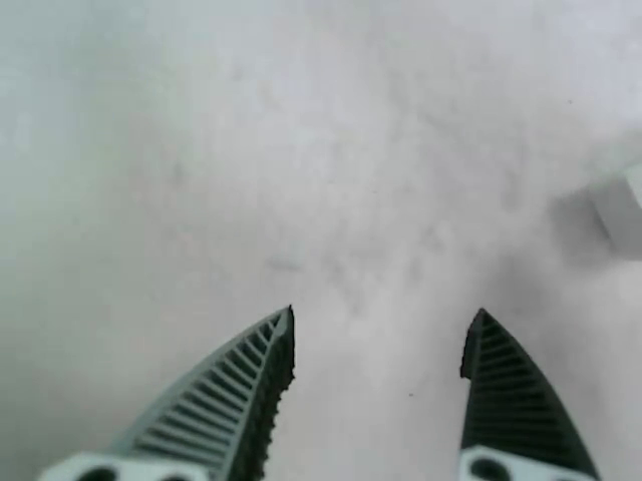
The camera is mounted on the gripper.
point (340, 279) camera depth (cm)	16
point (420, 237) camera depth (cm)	16
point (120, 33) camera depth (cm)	18
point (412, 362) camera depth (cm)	16
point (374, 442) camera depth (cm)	16
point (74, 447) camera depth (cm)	17
